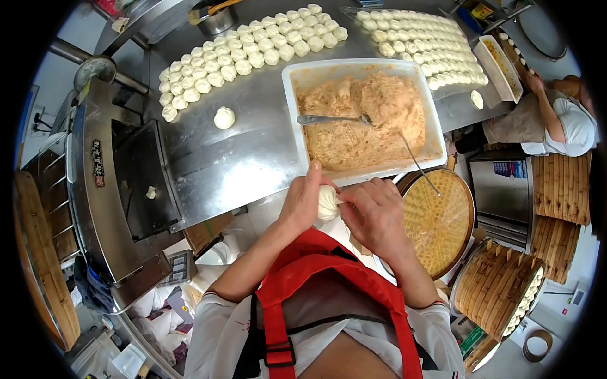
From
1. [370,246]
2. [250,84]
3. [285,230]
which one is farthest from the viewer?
[250,84]

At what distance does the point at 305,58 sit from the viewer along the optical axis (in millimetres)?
469

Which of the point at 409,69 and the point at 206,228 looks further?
the point at 206,228

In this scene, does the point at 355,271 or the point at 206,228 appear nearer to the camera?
the point at 355,271

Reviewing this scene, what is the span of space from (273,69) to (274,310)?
563 millimetres

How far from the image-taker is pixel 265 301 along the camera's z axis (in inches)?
9.03

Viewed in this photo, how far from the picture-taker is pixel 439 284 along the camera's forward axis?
42.32 inches

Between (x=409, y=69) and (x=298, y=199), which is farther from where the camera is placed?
(x=409, y=69)

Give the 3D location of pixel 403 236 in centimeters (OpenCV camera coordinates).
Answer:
(13.4, 6.4, 24.9)

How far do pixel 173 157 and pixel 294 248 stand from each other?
0.471 m

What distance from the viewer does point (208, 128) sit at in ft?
1.502

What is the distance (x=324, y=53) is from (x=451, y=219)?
2.780 ft

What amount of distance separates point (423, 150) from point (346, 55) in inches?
13.95

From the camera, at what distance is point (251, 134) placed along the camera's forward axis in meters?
0.465

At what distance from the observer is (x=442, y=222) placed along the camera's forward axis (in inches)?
27.24

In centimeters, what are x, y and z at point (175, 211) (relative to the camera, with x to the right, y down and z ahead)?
(-38.8, 5.7, 45.9)

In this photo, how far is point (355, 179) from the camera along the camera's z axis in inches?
14.72

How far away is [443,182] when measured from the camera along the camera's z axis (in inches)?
26.54

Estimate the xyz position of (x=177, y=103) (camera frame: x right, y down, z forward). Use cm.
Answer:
(-38.5, -25.7, 42.3)

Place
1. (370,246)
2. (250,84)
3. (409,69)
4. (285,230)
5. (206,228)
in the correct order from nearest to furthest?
(370,246), (285,230), (409,69), (250,84), (206,228)

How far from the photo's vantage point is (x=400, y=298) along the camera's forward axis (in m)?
0.248

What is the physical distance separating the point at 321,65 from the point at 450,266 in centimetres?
98.6

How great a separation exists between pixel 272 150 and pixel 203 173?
20.2cm
